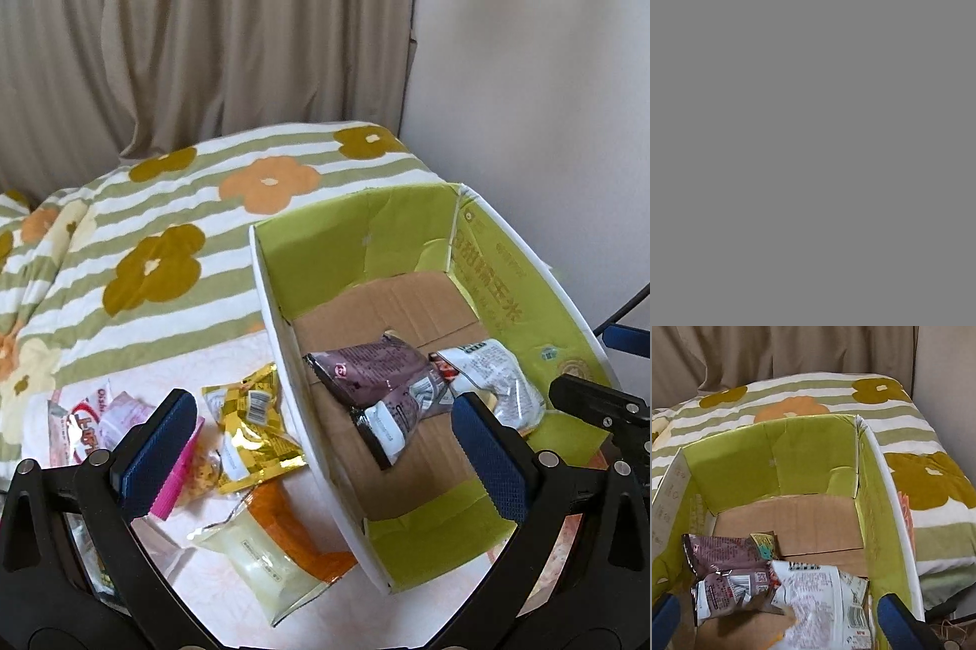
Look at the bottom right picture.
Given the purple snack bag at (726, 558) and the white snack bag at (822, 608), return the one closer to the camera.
The white snack bag is closest.
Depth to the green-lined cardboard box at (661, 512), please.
233 mm.
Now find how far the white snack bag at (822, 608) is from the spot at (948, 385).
My estimate is 1021 mm.
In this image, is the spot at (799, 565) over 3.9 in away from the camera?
yes
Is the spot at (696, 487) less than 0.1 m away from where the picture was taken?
no
